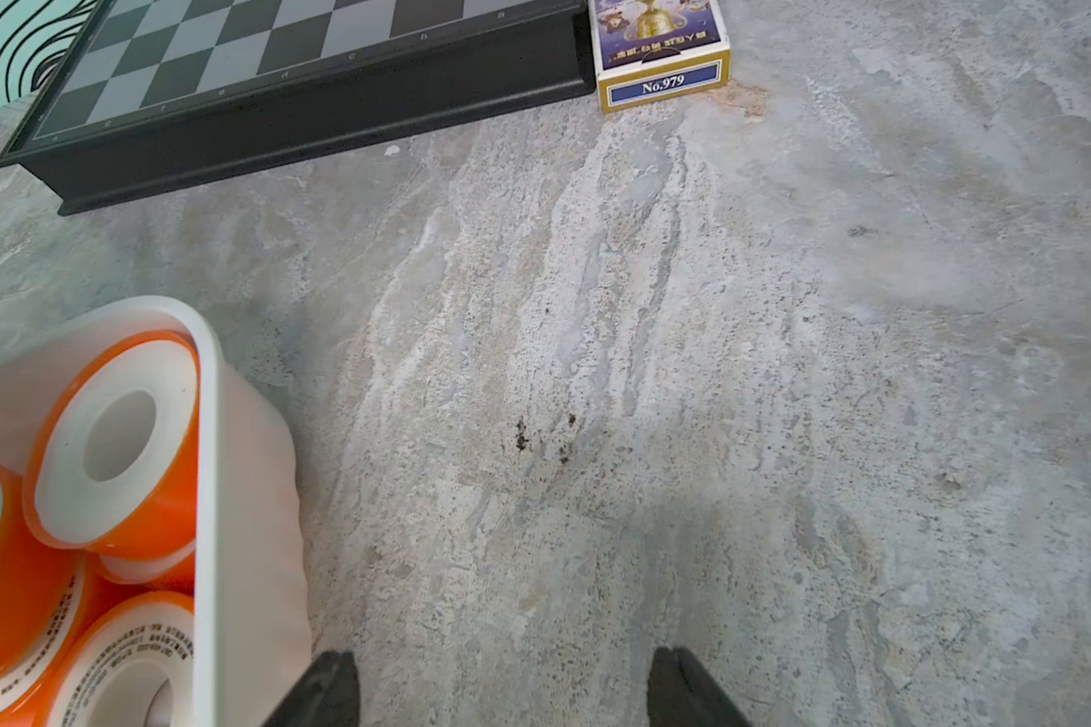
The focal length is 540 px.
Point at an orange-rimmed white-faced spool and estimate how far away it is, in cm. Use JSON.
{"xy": [109, 498], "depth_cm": 16.6}
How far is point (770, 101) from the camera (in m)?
0.243
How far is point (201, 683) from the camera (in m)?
0.119
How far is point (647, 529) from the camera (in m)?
0.174
